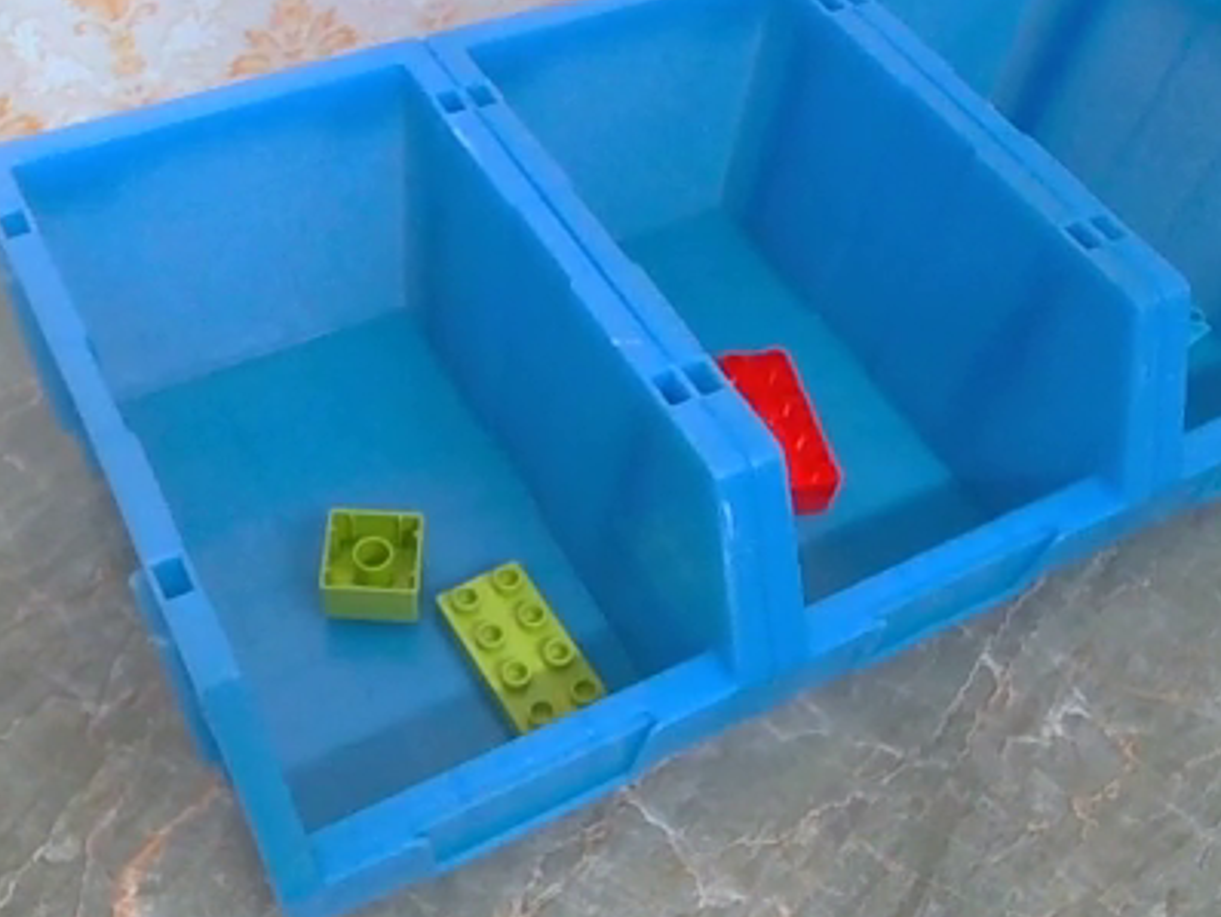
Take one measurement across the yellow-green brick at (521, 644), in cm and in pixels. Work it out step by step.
Actual size ≈ 3.0 cm
Opposite edges: (481, 670), (556, 623)
Size in pixels = sqrt((556 - 481)^2 + (670 - 623)^2) = 89 px
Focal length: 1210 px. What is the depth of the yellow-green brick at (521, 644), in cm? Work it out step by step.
Distance from the camera = focal length * actual size / size in pixels = 1210 * 3.0 / 89 = 40.8 cm
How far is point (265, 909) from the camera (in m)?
0.360
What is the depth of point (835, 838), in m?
0.383
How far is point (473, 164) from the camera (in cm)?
37.6
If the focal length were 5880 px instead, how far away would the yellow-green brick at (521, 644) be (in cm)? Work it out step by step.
Distance from the camera = focal length * actual size / size in pixels = 5880 * 3.0 / 89 = 198.2 cm
